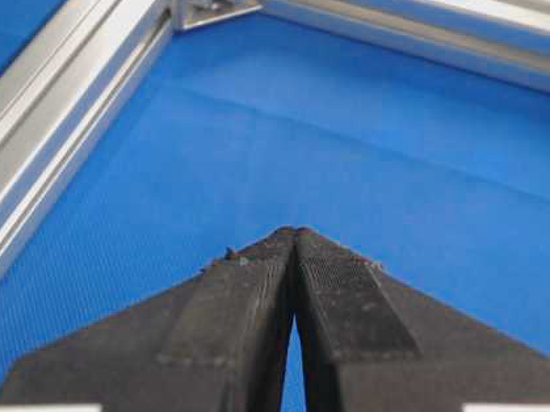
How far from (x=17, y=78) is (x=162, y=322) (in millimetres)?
222

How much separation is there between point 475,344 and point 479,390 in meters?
0.010

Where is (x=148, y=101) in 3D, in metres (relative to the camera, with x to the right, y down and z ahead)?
(-0.048, -0.040, 0.321)

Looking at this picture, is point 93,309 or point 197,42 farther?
point 197,42

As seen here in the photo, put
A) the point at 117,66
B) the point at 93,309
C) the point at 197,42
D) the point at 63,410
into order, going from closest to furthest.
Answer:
the point at 63,410
the point at 93,309
the point at 117,66
the point at 197,42

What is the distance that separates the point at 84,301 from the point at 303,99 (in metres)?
0.119

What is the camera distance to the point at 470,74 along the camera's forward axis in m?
0.338

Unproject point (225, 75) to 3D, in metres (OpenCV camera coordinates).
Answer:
(-0.020, -0.052, 0.332)

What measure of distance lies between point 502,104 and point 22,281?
0.191 meters

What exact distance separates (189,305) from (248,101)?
228 millimetres

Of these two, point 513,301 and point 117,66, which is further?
point 117,66

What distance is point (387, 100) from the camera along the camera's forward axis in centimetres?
32.6

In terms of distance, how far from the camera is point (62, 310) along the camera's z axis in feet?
0.850

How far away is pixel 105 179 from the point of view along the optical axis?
29.4cm

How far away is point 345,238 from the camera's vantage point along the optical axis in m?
0.281

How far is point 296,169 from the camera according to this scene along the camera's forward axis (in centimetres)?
30.1

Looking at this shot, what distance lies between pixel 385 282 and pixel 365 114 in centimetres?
21.3

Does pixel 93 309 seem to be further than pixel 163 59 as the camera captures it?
No

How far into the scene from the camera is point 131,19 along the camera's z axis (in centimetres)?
31.6

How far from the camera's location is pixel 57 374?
0.250 ft

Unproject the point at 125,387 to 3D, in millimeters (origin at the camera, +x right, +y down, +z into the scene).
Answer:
(-13, 16, 74)

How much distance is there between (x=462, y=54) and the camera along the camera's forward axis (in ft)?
1.081

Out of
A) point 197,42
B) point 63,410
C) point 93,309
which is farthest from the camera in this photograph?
point 197,42
